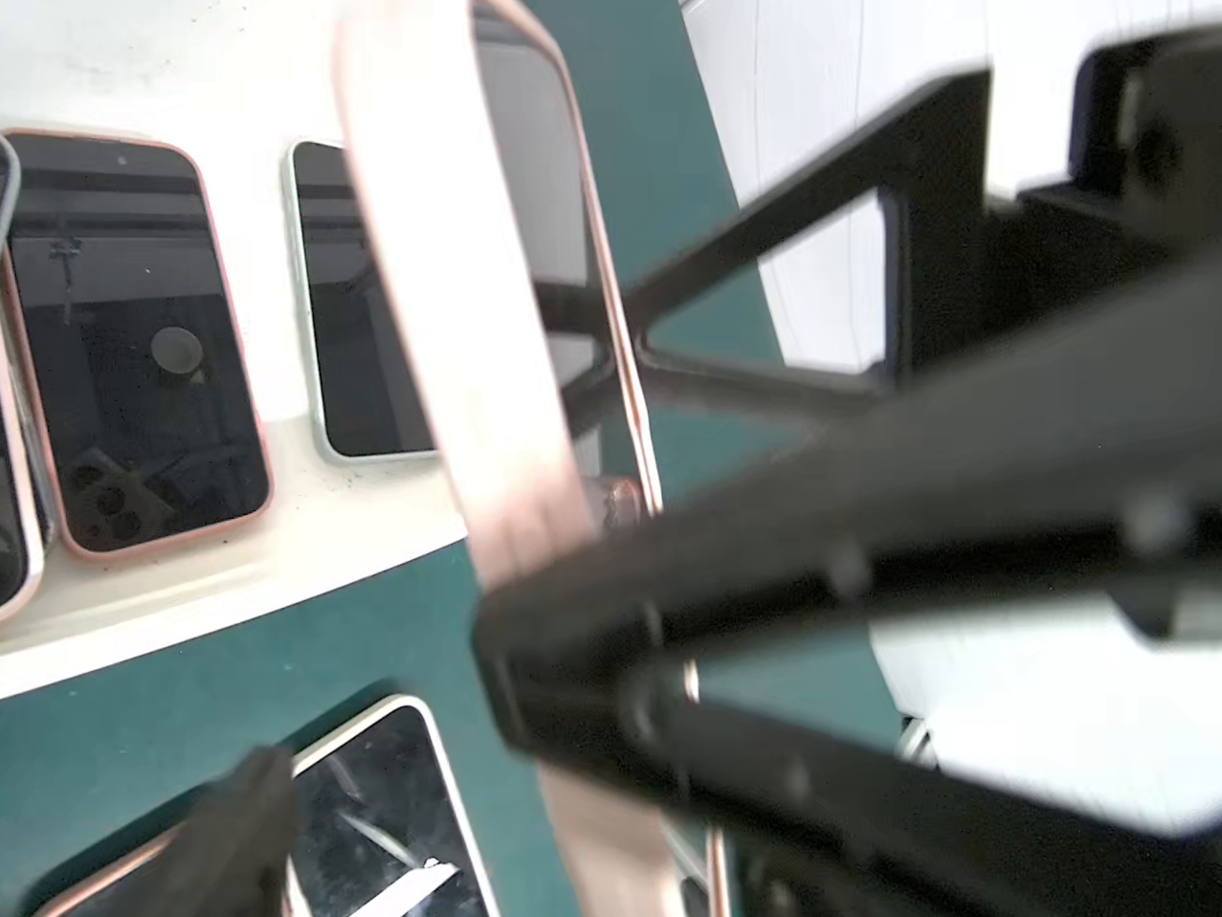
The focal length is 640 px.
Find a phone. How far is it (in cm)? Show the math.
Position in the image: (145, 414)
Edges: (84, 137), (172, 540)
Size in pixels = √((172 - 84)² + (540 - 137)²) = 412 px
True size ≈ 14.8 cm
Depth = focal length · true size / size in pixels = 640 · 14.8 / 412 = 23.0 cm
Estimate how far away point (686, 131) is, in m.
0.579
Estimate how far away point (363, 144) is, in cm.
6.9
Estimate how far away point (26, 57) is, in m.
0.243
